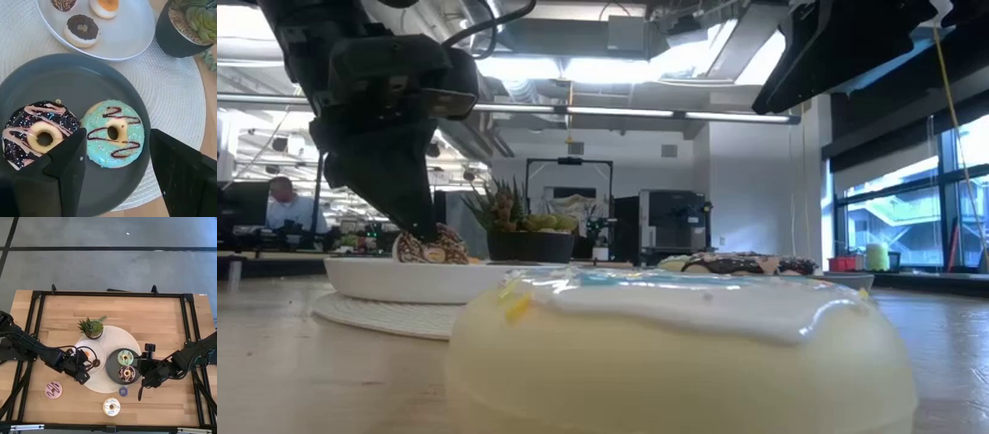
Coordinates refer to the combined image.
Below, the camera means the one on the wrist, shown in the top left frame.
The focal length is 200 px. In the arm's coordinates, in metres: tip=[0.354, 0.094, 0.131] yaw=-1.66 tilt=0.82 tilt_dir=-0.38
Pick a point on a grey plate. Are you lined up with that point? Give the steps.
Grey plate: pixel (29, 84)
Going straight down, the gripper lands at: (74, 168)
Error right in the image ≈ -0.065 m
Error up in the image ≈ 0.095 m
Image right, in the arm's axes = (cos(yaw), sin(yaw)) = (cos(-1.66), sin(-1.66)) = (-0.089, -0.996)
Image up, in the arm's axes = (-sin(yaw), cos(yaw)) = (0.996, -0.089)
Move = error right × image right + error up × image up = -0.065 × (-0.089, -0.996) + 0.095 × (0.996, -0.089) = (0.100, 0.056) m
New position = tip + move = (0.354, 0.094) + (0.100, 0.056) = (0.454, 0.150) m
Distance to move = √(0.100² + 0.056²) = 0.115 m
Lined up (within 0.02 m)? 0.115 ≥ 0.02, so no
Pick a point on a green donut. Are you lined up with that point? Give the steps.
Green donut: pixel (114, 134)
Going straight down, the gripper lands at: (74, 168)
Error right in the image ≈ 0.044 m
Error up in the image ≈ 0.041 m
Image right, in the arm's axes = (cos(yaw), sin(yaw)) = (cos(-1.66), sin(-1.66)) = (-0.089, -0.996)
Image up, in the arm's axes = (-sin(yaw), cos(yaw)) = (0.996, -0.089)
Move = error right × image right + error up × image up = 0.044 × (-0.089, -0.996) + 0.041 × (0.996, -0.089) = (0.037, -0.047) m
New position = tip + move = (0.354, 0.094) + (0.037, -0.047) = (0.391, 0.047) m
Distance to move = √(0.037² + (-0.047)²) = 0.060 m
Lined up (within 0.02 m)? 0.060 ≥ 0.02, so no
